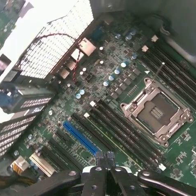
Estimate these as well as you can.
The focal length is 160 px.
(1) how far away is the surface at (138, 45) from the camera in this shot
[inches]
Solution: 10 inches
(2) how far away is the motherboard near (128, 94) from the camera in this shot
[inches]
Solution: 10 inches
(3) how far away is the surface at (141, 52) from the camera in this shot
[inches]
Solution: 9 inches
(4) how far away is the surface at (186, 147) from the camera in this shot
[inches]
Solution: 10 inches
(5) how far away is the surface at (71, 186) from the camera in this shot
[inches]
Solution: 3 inches
